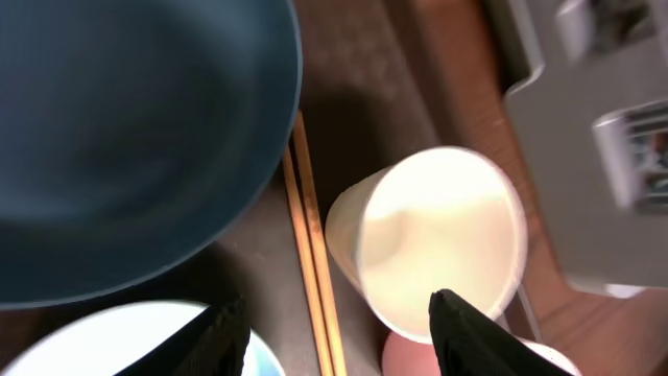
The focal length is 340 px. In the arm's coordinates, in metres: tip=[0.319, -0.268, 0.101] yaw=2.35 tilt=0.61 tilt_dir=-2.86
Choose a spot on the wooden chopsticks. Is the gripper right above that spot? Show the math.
Wooden chopsticks: pixel (313, 240)
Going straight down, the gripper lands at: (277, 259)
Gap right in the image ≈ 0.020 m
Gap up in the image ≈ 0.010 m
Image right, in the arm's axes = (cos(yaw), sin(yaw)) = (cos(2.35), sin(2.35)) = (-0.703, 0.711)
Image up, in the arm's axes = (-sin(yaw), cos(yaw)) = (-0.711, -0.703)
Move = gap right × image right + gap up × image up = 0.020 × (-0.703, 0.711) + 0.010 × (-0.711, -0.703) = (-0.021, 0.007) m
Target = tip + move = (0.319, -0.268) + (-0.021, 0.007) = (0.298, -0.261) m
Distance to move = √((-0.021)² + 0.007²) = 0.022 m
Lined up (within 0.02 m)? 0.022 ≥ 0.02, so no
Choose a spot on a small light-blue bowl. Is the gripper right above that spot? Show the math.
Small light-blue bowl: pixel (115, 345)
Going straight down, the gripper lands at: (277, 259)
Gap right in the image ≈ -0.076 m
Gap up in the image ≈ -0.036 m
Image right, in the arm's axes = (cos(yaw), sin(yaw)) = (cos(2.35), sin(2.35)) = (-0.703, 0.711)
Image up, in the arm's axes = (-sin(yaw), cos(yaw)) = (-0.711, -0.703)
Move = gap right × image right + gap up × image up = -0.076 × (-0.703, 0.711) + (-0.036) × (-0.711, -0.703) = (0.079, -0.029) m
Target = tip + move = (0.319, -0.268) + (0.079, -0.029) = (0.398, -0.297) m
Distance to move = √(0.079² + (-0.029)²) = 0.084 m
Lined up (within 0.02 m)? 0.084 ≥ 0.02, so no
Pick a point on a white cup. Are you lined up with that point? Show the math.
White cup: pixel (438, 235)
Going straight down, the gripper lands at: (277, 259)
Gap right in the image ≈ 0.079 m
Gap up in the image ≈ 0.015 m
Image right, in the arm's axes = (cos(yaw), sin(yaw)) = (cos(2.35), sin(2.35)) = (-0.703, 0.711)
Image up, in the arm's axes = (-sin(yaw), cos(yaw)) = (-0.711, -0.703)
Move = gap right × image right + gap up × image up = 0.079 × (-0.703, 0.711) + 0.015 × (-0.711, -0.703) = (-0.066, 0.046) m
Target = tip + move = (0.319, -0.268) + (-0.066, 0.046) = (0.253, -0.222) m
Distance to move = √((-0.066)² + 0.046²) = 0.080 m
Lined up (within 0.02 m)? 0.080 ≥ 0.02, so no
